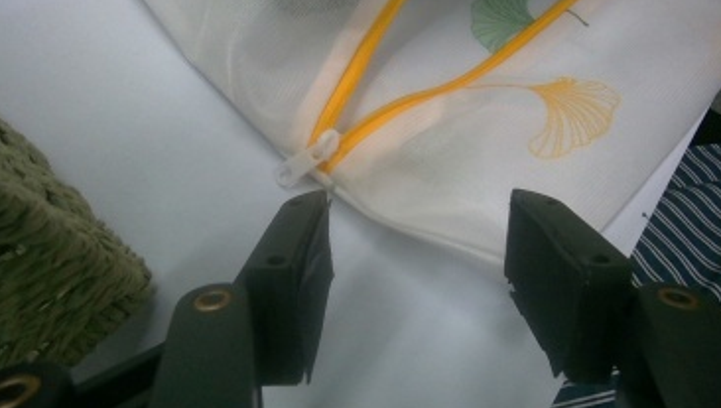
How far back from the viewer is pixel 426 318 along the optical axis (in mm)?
134

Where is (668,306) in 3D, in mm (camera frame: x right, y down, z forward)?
(46, 15, 62)

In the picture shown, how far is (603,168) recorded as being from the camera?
0.165 meters

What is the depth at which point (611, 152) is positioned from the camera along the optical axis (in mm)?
168

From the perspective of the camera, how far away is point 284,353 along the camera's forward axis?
71 mm

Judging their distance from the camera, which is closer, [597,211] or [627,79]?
[597,211]

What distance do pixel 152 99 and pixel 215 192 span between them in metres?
0.048

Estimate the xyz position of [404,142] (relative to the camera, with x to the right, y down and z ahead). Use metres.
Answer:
(0.016, -0.022, 0.156)

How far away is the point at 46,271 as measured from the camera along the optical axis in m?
0.086

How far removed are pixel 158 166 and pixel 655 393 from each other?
0.150 meters

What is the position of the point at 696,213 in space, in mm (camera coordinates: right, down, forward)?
(211, 6, 257)

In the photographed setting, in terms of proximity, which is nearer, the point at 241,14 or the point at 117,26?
the point at 241,14

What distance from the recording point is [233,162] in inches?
6.07

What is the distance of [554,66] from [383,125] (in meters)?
0.092

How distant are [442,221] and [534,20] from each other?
0.395 ft

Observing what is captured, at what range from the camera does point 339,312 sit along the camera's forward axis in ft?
0.436

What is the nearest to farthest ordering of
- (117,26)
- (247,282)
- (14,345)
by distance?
(247,282)
(14,345)
(117,26)

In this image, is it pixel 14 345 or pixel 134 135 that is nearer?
pixel 14 345

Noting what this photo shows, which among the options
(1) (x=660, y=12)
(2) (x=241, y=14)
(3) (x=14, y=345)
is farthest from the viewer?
(1) (x=660, y=12)

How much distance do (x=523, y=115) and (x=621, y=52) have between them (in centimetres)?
7.0

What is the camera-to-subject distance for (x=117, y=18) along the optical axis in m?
0.180

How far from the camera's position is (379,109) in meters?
0.163

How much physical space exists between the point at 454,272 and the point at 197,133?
104 mm
